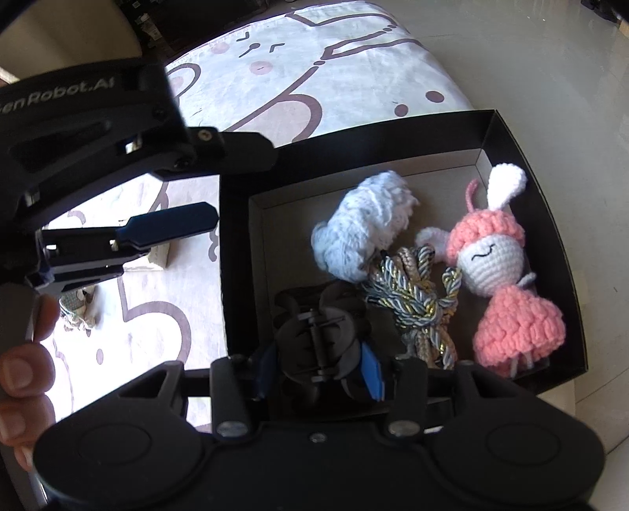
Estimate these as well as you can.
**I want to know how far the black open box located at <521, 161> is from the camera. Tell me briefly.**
Close to 5.5 inches.

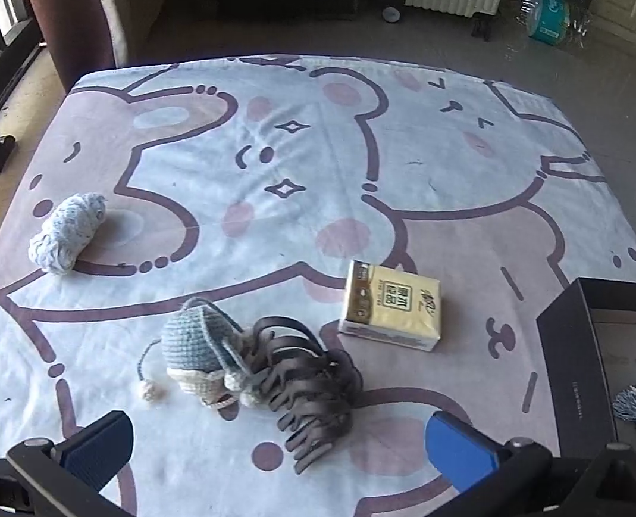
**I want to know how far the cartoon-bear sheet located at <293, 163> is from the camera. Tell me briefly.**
Close to 17.4 inches.

